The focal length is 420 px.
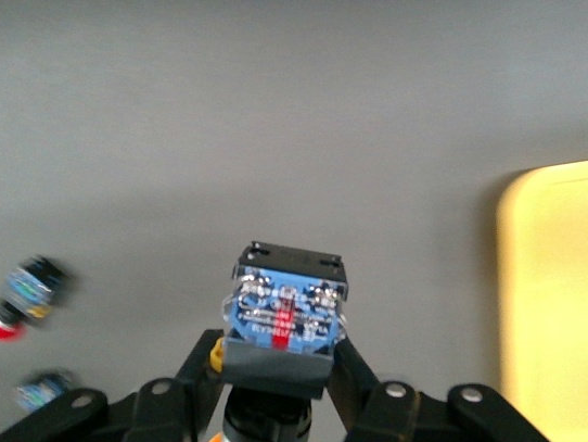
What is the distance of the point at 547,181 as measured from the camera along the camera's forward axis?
0.322 m

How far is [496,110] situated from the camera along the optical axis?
13.44 inches

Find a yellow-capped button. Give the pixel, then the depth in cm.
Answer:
(288,312), 12.8 cm

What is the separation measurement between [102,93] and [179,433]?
0.337 metres

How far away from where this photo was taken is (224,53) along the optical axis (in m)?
0.342

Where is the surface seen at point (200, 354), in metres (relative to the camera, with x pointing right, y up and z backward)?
(-0.031, -0.044, -0.140)

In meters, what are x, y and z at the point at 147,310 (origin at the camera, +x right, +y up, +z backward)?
(-0.145, -0.087, -0.415)

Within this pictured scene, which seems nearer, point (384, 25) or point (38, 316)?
point (384, 25)

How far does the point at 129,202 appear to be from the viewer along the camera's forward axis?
1.261 ft

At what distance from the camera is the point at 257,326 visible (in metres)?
0.127

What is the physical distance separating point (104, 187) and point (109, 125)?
2.22 inches

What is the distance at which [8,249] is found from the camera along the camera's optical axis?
0.405 m

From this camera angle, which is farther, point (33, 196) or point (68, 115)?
point (33, 196)

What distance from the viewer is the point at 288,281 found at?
130 millimetres

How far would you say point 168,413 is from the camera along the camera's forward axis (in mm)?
105

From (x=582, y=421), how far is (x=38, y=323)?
557 millimetres

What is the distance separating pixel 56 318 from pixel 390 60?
40.1 cm

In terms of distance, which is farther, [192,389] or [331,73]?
[331,73]
